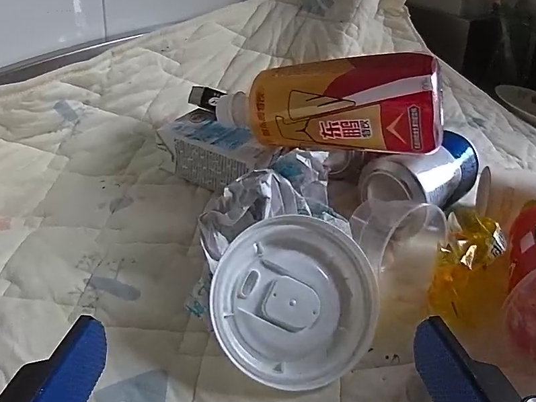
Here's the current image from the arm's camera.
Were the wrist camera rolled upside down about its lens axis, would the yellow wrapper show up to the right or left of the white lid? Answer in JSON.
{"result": "left"}
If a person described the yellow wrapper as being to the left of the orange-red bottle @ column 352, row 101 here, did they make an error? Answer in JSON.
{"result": "yes"}
